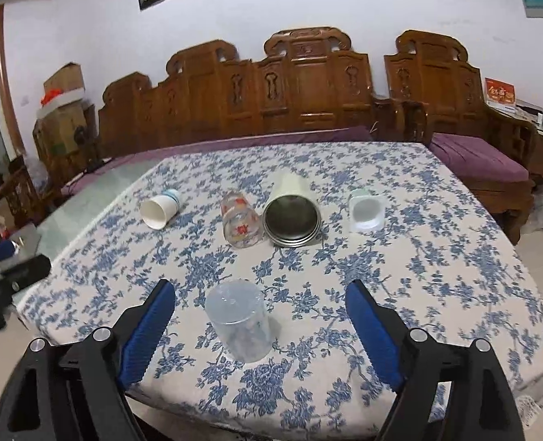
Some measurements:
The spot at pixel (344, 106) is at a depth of 129.6 centimeters.
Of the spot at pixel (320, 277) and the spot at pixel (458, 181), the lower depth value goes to the spot at pixel (320, 277).
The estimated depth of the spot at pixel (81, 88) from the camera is 146.3 centimeters.
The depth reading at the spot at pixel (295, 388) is 21.0 centimeters.
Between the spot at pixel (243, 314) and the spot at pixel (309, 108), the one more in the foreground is the spot at pixel (243, 314).
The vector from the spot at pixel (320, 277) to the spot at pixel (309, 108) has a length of 125.6 centimeters.
